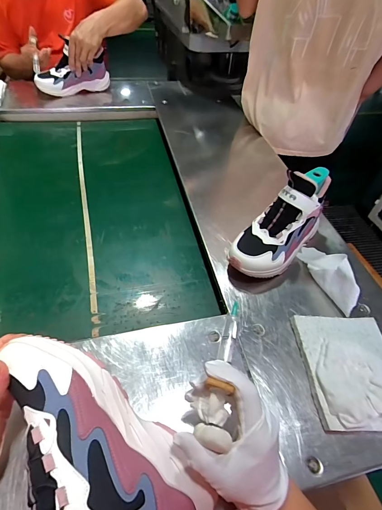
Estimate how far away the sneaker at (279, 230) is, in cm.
53.3
